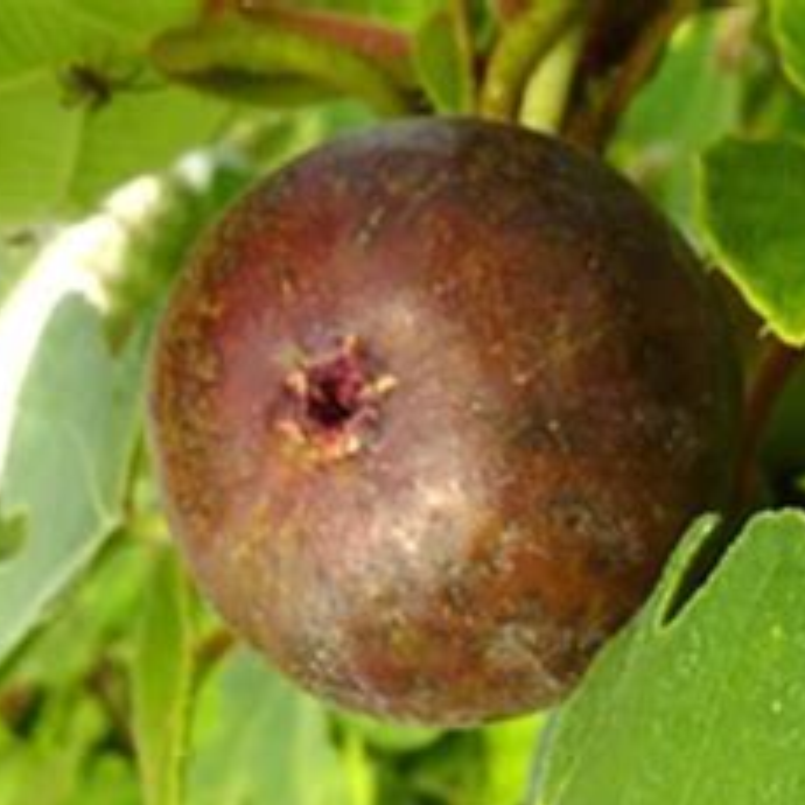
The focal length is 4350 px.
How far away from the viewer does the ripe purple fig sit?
33.7 centimeters from the camera.
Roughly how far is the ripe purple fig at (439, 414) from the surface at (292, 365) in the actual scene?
Just about 1.4 centimeters.
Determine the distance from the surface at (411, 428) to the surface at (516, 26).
Roughly 5.2 centimeters.
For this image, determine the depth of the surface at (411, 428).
Maybe 33.7 centimeters.
